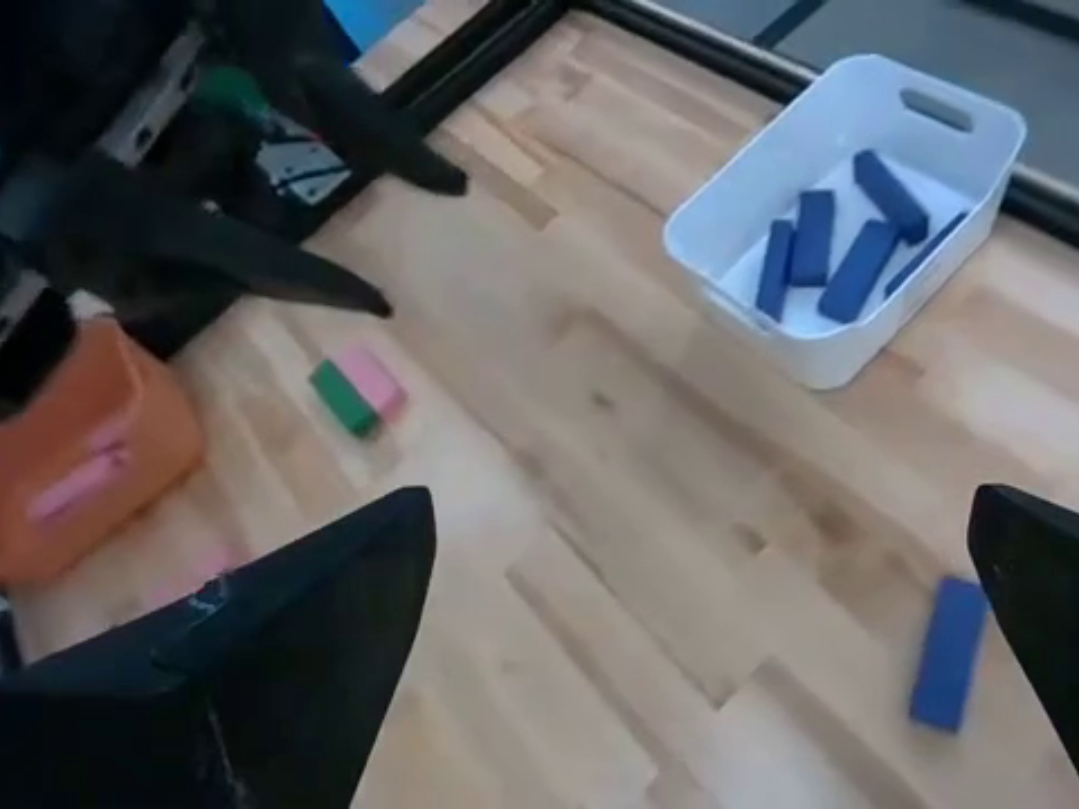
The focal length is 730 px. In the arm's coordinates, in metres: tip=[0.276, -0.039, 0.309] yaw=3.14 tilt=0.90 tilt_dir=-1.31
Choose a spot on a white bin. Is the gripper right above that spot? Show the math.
White bin: at (947, 135)
Spot straight below the gripper: (863, 715)
Gap right in the picture ~ 0.102 m
Gap up in the picture ~ 0.339 m
Picture right, in the arm's axes = (cos(yaw), sin(yaw)) = (cos(3.14), sin(3.14)) = (-1.000, 0.002)
Picture up, in the arm's axes = (-sin(yaw), cos(yaw)) = (-0.002, -1.000)
Move = gap right * picture right + gap up * picture up = 0.102 * (-1.000, 0.002) + 0.339 * (-0.002, -1.000) = (-0.103, -0.339) m
New position = tip + move = (0.276, -0.039) + (-0.103, -0.339) = (0.173, -0.378) m
Length of the move = sqrt((-0.103)**2 + (-0.339)**2) = 0.354 m
Lined up (within 0.02 m)? 0.354 >= 0.02, so no
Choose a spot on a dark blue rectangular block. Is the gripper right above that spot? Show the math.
Dark blue rectangular block: at (776, 257)
Spot straight below the gripper: (863, 715)
Gap right in the picture ~ -0.017 m
Gap up in the picture ~ 0.285 m
Picture right, in the arm's axes = (cos(yaw), sin(yaw)) = (cos(3.14), sin(3.14)) = (-1.000, 0.002)
Picture up, in the arm's axes = (-sin(yaw), cos(yaw)) = (-0.002, -1.000)
Move = gap right * picture right + gap up * picture up = -0.017 * (-1.000, 0.002) + 0.285 * (-0.002, -1.000) = (0.016, -0.285) m
New position = tip + move = (0.276, -0.039) + (0.016, -0.285) = (0.292, -0.324) m
Length of the move = sqrt(0.016**2 + (-0.285)**2) = 0.285 m
Lined up (within 0.02 m)? 0.285 >= 0.02, so no
